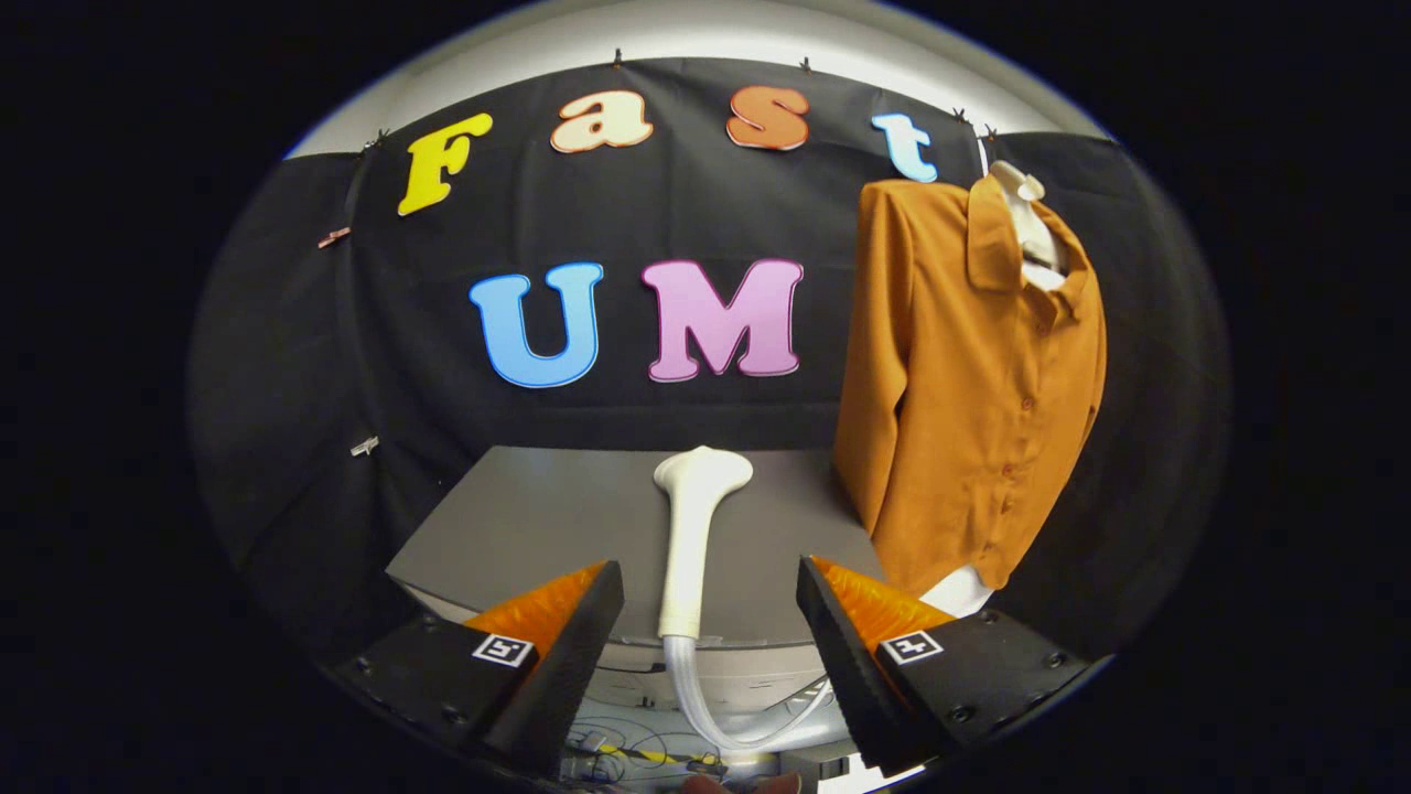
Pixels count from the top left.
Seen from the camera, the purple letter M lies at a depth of 766mm.
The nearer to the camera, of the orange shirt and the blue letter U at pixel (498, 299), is the orange shirt.
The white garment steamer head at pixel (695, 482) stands 34mm high.
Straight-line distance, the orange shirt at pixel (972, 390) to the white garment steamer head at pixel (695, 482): 316mm.
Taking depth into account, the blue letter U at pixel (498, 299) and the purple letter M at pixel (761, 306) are 585mm apart.
